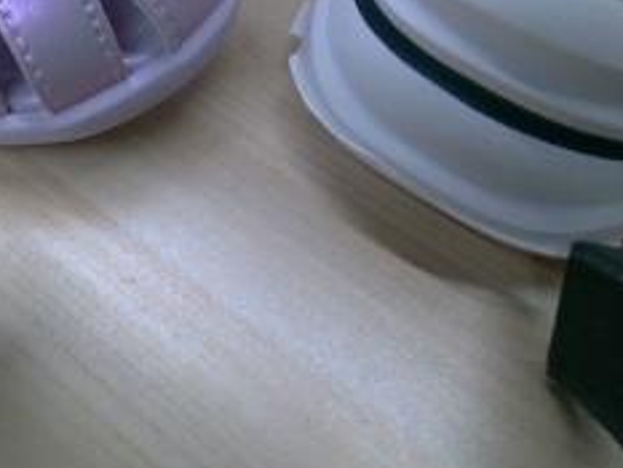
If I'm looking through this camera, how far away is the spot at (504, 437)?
The distance between the lens and the spot at (504, 437) is 9.9 cm.
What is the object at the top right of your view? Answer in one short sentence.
It looks like a white plastic container or lid with a dark band running along it.
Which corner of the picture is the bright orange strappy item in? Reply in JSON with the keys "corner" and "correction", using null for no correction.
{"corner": "top left", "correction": "The strappy item is pale purple, not bright orange."}
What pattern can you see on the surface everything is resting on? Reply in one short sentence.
It has a light wood grain with fine streaks running diagonally.
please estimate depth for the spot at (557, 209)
As far as I can tell, the spot at (557, 209) is 9.8 cm from the camera.
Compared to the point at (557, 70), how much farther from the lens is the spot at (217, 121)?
How much farther the spot at (217, 121) is than the point at (557, 70) from the camera: 3.6 cm.
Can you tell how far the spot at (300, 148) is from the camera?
Measured from the camera, the spot at (300, 148) is 11.8 cm away.
